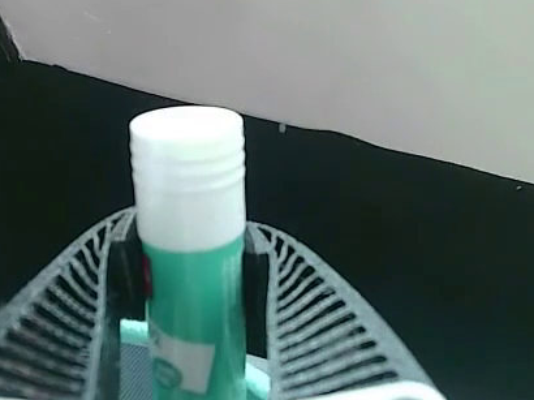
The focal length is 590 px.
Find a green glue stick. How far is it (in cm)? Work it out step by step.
Location: (186, 271)
Edges: (149, 281), (242, 277)
Span in the image = √((242 − 149)² + (281 − 277)²) = 93 px
Actual span ≈ 1.9 cm
Distance = focal length × actual span ÷ span in the image = 590 × 1.9 ÷ 93 = 12.1 cm
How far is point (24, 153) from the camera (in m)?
0.547
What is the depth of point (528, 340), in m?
0.325
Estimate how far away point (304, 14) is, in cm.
39.5
